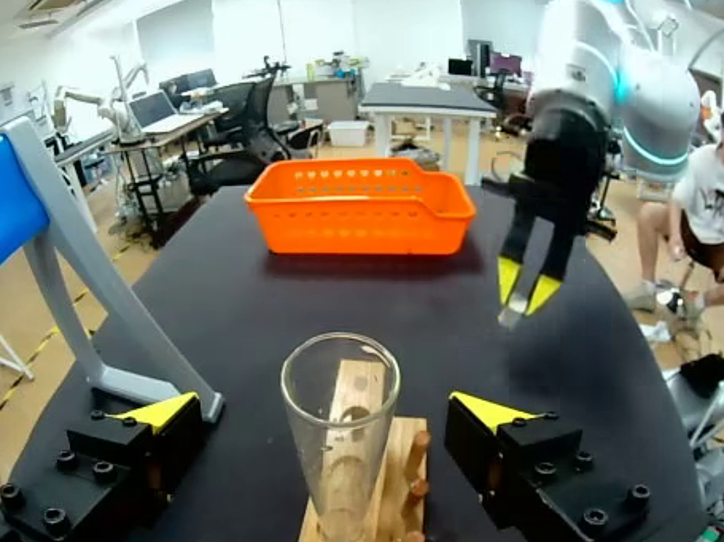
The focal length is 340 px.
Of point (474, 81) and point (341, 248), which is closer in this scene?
point (341, 248)

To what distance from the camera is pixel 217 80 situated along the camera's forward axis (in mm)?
4490

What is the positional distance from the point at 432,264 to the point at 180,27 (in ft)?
20.042

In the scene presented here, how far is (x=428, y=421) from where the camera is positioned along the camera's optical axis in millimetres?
258

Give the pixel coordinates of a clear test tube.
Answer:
(339,436)

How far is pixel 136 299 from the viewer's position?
19.3 cm

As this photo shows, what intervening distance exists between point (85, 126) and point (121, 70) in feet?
8.129

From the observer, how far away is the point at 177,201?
2.188 m

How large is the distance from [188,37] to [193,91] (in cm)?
101.9

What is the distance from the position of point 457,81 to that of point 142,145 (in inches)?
163.75

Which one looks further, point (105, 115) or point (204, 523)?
point (105, 115)

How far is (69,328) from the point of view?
8.32 inches

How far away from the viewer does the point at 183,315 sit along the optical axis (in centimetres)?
36.0

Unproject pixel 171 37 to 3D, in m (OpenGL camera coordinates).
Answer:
(-3.055, 4.007, -3.986)

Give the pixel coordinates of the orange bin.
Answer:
(355, 205)

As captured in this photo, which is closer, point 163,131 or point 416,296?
point 416,296

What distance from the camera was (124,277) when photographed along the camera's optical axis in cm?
170.1

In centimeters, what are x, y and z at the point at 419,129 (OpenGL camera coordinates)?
(75.9, 178.2, -398.1)

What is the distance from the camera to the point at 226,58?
4.269 meters
